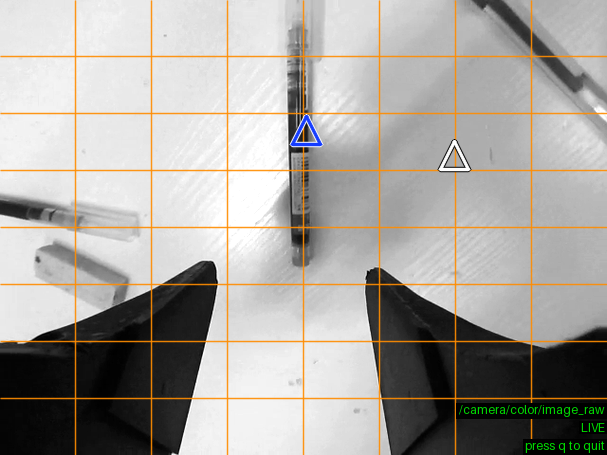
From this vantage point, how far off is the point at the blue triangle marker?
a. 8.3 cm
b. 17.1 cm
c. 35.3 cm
b.
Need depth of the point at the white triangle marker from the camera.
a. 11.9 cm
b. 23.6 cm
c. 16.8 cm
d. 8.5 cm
c.
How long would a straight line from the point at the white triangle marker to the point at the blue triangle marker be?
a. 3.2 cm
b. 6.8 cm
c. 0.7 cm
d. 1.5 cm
b.
